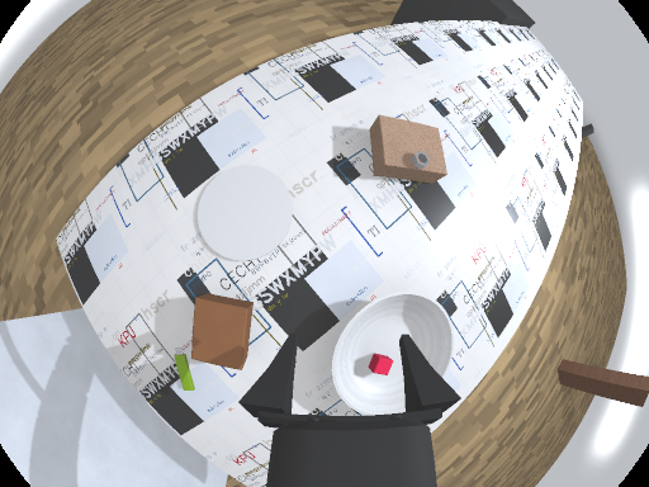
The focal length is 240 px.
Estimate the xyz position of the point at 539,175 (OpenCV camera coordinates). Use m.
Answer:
(0.425, -0.134, 0.319)

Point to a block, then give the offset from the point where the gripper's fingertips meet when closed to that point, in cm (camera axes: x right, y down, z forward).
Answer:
(221, 330), offset (-9.9, 1.4, 4.0)

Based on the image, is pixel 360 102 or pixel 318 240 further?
pixel 360 102

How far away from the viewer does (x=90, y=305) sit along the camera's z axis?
0.178 metres

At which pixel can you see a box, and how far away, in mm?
(402, 147), 224 mm

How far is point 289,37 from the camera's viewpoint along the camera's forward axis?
0.944 m

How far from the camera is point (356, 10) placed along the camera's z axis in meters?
1.064

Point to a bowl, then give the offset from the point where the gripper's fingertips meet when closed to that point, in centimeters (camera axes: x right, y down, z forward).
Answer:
(384,341), offset (4.8, 4.6, 9.6)

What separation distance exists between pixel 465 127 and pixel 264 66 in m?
0.303

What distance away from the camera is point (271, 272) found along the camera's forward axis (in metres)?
0.222

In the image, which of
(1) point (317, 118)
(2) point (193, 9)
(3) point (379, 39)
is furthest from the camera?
(2) point (193, 9)

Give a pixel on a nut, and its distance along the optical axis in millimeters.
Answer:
(422, 157), 223 millimeters

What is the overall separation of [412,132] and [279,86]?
168 mm

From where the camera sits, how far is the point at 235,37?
894 mm

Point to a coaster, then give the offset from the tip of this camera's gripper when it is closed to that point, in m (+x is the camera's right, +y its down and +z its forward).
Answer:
[245,212], offset (-0.091, -0.087, 0.086)

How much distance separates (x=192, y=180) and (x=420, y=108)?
11.97 inches

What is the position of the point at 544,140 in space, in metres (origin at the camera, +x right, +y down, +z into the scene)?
(0.513, -0.241, 0.345)

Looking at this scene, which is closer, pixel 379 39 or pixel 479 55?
pixel 379 39

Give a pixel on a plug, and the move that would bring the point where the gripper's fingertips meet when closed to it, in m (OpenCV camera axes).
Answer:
(184, 369), offset (-0.158, 0.072, 0.056)

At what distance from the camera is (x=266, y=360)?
0.693 feet

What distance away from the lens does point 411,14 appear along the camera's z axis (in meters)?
0.676

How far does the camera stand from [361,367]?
8.74 inches

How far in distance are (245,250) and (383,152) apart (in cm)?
16.5
